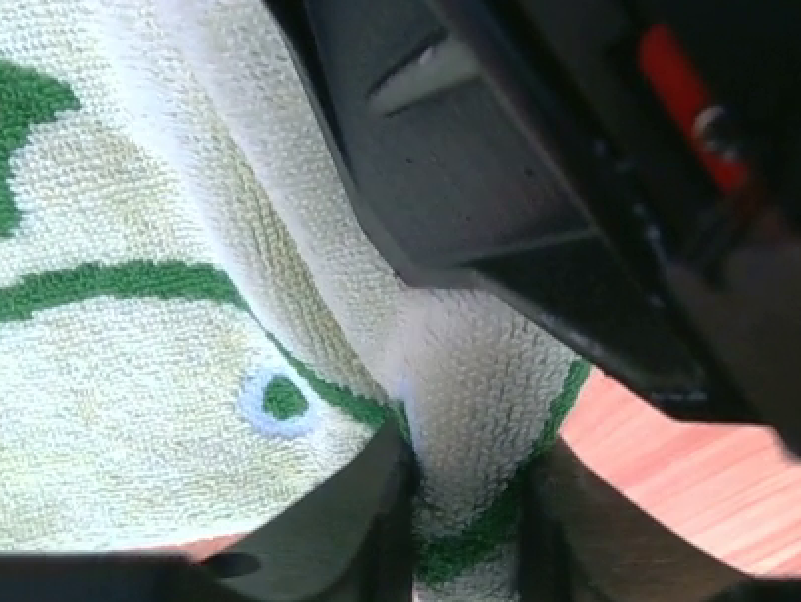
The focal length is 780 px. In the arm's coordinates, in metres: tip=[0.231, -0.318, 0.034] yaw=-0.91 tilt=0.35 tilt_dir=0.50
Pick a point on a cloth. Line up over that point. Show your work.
Cloth: pixel (116, 321)
Going straight down, the gripper lands at: (467, 423)
Offset right in the picture ≈ -0.066 m
Offset up in the picture ≈ 0.017 m
Picture right, in the arm's axes = (cos(yaw), sin(yaw)) = (cos(-0.91), sin(-0.91)) = (0.614, -0.790)
Picture up, in the arm's axes = (-sin(yaw), cos(yaw)) = (0.790, 0.614)
Move = offset right * picture right + offset up * picture up = -0.066 * (0.614, -0.790) + 0.017 * (0.790, 0.614) = (-0.027, 0.063) m
Goal = tip + move = (0.231, -0.318) + (-0.027, 0.063) = (0.204, -0.255) m
Distance to move = sqrt((-0.027)^2 + 0.063^2) = 0.069 m
Lined up already (within 0.02 m)? 0.069 >= 0.02, so no
